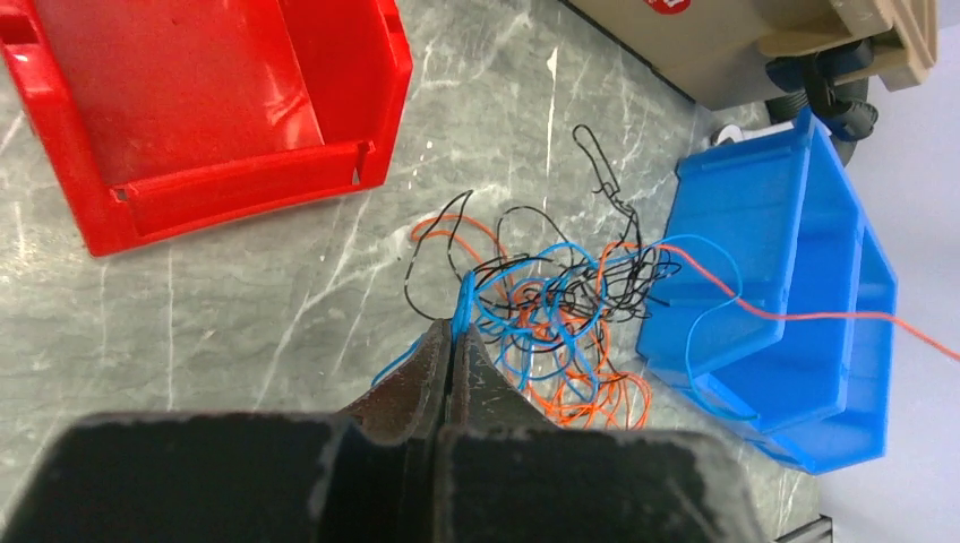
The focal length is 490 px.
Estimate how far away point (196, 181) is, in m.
0.174
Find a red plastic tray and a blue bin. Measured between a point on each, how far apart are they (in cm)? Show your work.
Red plastic tray: pixel (214, 108), depth ≈ 21.7 cm
Blue bin: pixel (791, 373), depth ≈ 43.5 cm
Gap across the image ≈ 43.2 cm
Depth gap = 43.5 − 21.7 = 21.8 cm
Total distance = √(gap across the image² + depth gap²) = √(43.2² + 21.8²) = 48.4 cm
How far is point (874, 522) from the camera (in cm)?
66.9
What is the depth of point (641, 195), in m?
0.428
